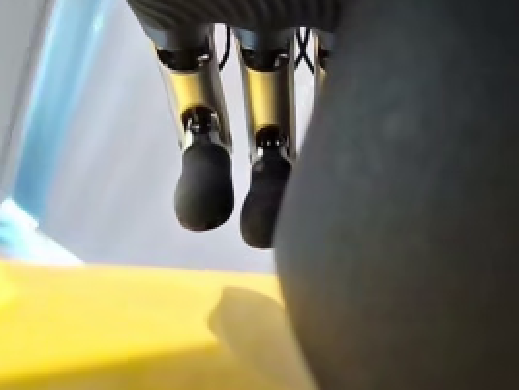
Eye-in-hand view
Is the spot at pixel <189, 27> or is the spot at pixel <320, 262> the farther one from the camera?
The spot at pixel <189, 27>.
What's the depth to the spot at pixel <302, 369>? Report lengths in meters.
0.101 meters.
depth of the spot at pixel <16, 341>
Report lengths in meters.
0.110 meters.
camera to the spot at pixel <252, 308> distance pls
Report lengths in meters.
0.128 meters.
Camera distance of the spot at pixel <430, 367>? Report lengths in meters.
0.055 meters.
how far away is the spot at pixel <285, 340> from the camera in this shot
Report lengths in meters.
0.116 meters.
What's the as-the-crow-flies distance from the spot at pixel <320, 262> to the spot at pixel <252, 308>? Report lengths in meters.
0.061 meters.
